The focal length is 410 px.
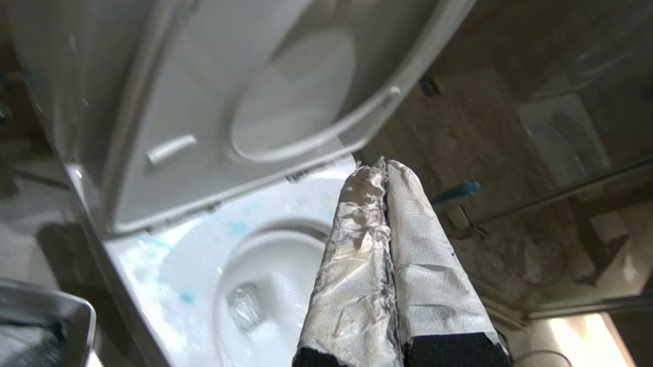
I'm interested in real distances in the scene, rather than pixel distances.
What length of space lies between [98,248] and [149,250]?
0.217ft

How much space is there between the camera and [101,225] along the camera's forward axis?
1.533 feet

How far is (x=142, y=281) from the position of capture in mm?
491

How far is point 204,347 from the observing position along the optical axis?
497mm

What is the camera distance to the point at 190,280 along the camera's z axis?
20.38 inches

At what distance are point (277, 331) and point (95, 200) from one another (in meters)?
0.40

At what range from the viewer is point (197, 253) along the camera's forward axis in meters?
0.53

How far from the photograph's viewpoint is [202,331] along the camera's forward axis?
1.652 ft

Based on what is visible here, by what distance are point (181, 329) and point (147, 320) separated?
0.04 m

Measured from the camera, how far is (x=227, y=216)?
562 millimetres

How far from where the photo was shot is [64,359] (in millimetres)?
537

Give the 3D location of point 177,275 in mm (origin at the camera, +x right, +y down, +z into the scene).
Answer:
(-186, 115, 511)

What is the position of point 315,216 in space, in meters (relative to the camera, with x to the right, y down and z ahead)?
(-0.019, 0.052, 0.644)

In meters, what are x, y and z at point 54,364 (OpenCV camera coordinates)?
(-0.361, 0.240, 0.537)

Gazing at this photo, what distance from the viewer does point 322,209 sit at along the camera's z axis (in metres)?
0.65
